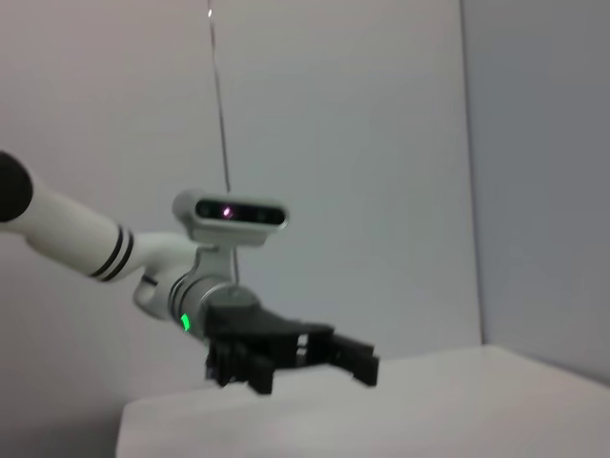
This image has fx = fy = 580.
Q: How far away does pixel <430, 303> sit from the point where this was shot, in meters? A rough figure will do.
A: It's about 0.94 meters away.
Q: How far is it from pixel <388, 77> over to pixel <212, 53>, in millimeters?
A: Estimated: 273 millimeters.
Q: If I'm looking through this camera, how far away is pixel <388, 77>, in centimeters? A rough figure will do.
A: Roughly 90 centimeters from the viewpoint.
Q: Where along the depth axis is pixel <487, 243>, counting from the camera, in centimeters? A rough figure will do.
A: About 96 centimeters from the camera.
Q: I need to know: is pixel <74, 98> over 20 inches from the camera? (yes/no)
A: Yes.
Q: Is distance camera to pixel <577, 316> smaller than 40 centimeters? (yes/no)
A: No.
